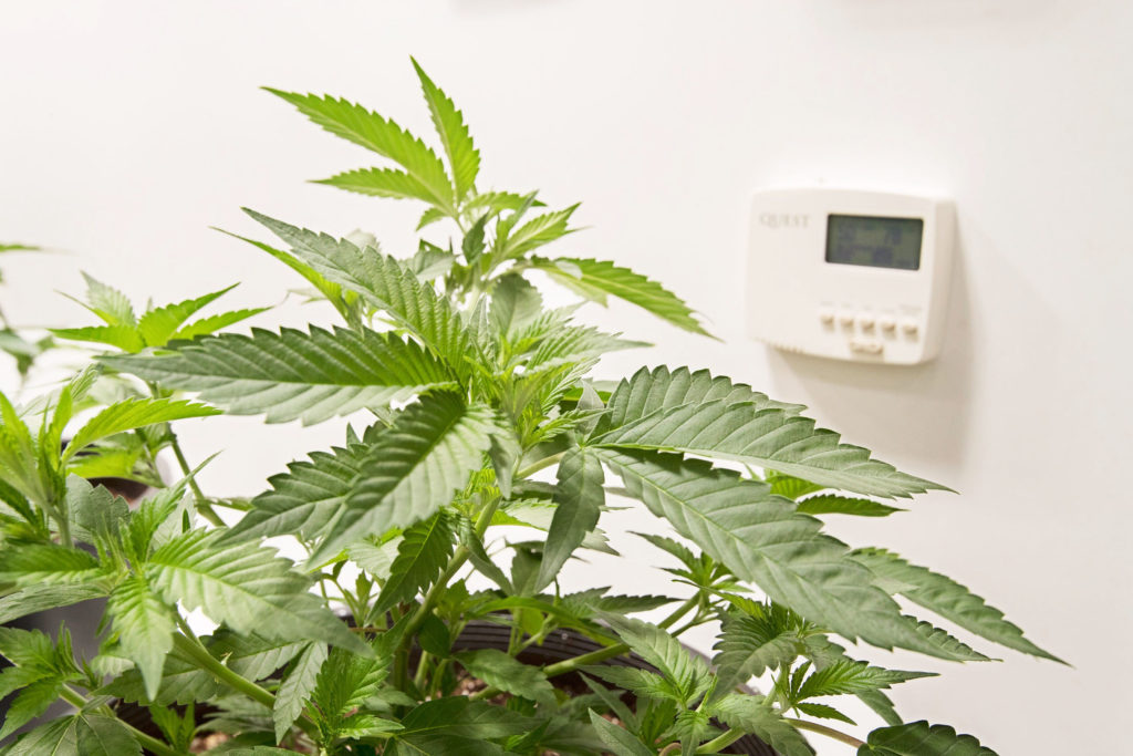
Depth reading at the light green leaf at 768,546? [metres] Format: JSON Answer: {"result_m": 0.423}
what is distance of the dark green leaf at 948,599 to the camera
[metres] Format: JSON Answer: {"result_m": 0.472}
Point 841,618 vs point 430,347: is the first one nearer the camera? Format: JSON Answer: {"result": true}
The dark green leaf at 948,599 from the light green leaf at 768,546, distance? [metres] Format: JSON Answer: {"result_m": 0.096}
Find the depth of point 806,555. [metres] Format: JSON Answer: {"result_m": 0.418}
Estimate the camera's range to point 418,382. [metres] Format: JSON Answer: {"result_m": 0.457}
